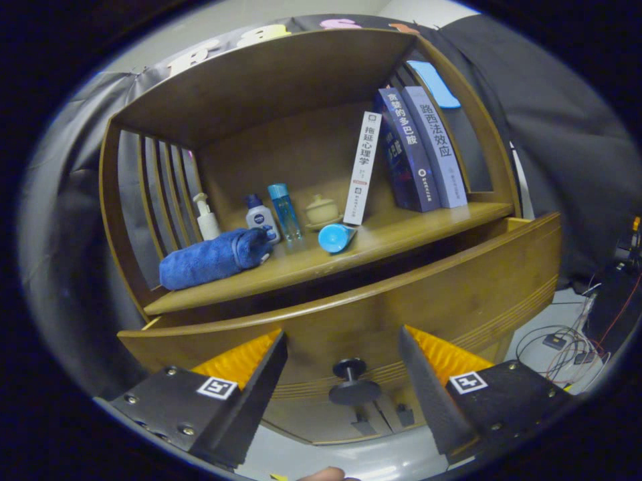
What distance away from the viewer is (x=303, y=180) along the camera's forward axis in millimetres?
539

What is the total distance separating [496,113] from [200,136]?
1.152 m

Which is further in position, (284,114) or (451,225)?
(284,114)

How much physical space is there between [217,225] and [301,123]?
14.57 inches

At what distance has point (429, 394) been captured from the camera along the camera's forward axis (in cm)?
6.6

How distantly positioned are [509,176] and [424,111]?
0.176m

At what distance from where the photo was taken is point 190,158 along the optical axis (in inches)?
19.39

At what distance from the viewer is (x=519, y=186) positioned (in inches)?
27.12

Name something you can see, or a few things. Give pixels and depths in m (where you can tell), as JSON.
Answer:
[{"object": "desk", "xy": [324, 257], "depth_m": 0.245}, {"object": "round black knob", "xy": [352, 382]}, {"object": "curved wooden drawer", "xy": [378, 314], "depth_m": 0.144}]

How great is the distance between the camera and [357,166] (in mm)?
368

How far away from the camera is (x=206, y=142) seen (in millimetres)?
499

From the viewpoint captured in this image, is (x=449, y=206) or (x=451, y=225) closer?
(x=451, y=225)

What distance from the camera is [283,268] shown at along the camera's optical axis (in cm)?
24.7

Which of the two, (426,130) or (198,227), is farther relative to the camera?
(198,227)

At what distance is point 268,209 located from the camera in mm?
495

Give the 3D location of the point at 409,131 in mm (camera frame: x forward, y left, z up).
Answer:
(298, -140, 208)

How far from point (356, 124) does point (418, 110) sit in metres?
0.283

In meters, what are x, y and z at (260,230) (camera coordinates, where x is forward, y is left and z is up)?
(0.382, 0.109, 0.022)
